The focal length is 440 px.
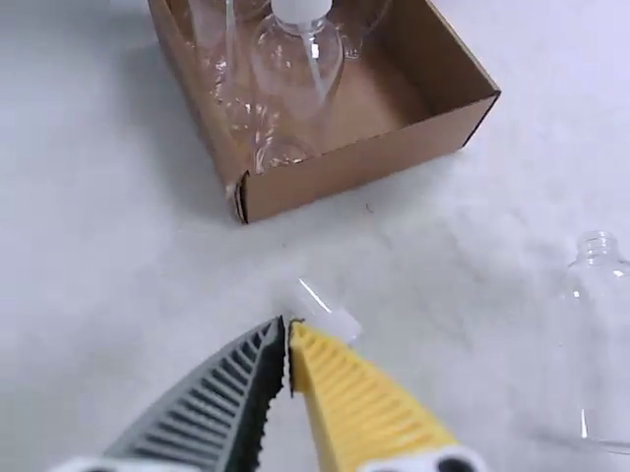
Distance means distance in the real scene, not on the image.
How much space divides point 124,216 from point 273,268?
0.285 feet

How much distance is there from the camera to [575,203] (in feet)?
0.934

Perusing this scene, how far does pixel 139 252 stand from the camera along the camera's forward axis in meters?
0.237

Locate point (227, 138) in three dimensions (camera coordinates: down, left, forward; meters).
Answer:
(-0.048, 0.043, 0.213)

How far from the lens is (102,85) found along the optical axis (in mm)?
281

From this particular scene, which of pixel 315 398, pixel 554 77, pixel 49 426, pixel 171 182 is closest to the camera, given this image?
pixel 315 398

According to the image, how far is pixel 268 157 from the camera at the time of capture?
26.9cm

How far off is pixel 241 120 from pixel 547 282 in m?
0.208

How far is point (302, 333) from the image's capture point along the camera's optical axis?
120 millimetres

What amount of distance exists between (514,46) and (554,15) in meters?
0.058

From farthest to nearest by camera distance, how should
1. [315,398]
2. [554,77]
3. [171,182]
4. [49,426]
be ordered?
1. [554,77]
2. [171,182]
3. [49,426]
4. [315,398]

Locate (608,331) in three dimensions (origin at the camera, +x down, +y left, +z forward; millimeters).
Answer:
(54, -166, 252)

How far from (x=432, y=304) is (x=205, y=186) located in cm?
14.5

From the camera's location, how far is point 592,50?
0.344 m

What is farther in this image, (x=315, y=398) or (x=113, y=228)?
(x=113, y=228)

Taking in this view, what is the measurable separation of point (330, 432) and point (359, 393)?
0.013m

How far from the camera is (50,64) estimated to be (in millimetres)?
283

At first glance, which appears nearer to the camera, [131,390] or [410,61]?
[131,390]

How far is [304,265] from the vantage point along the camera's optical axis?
9.65 inches

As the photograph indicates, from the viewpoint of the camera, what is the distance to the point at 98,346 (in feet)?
0.707

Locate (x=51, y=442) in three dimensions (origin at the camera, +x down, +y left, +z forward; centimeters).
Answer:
(9.1, 11.8, 19.7)

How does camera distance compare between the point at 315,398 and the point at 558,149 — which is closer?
the point at 315,398

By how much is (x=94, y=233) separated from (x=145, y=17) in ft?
0.542
